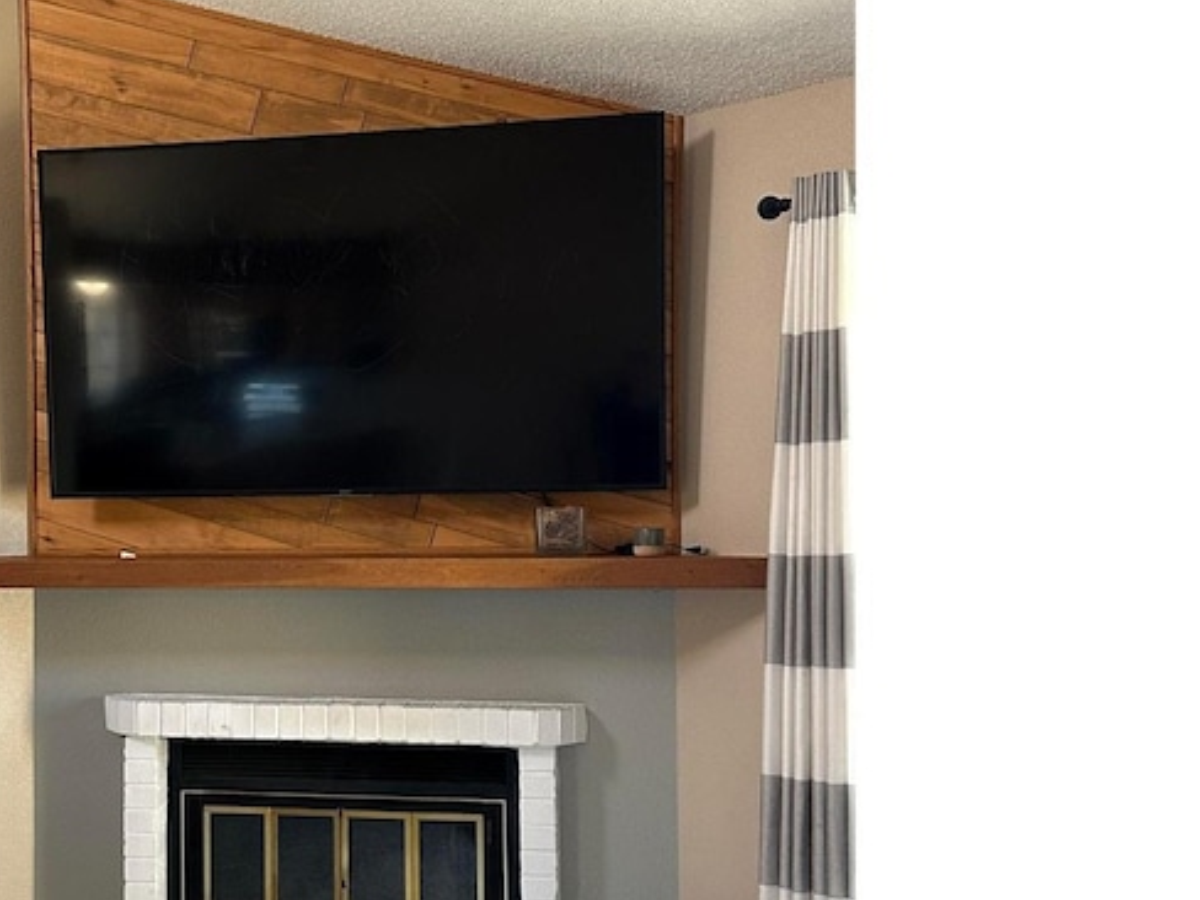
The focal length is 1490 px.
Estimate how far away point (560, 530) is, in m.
3.58
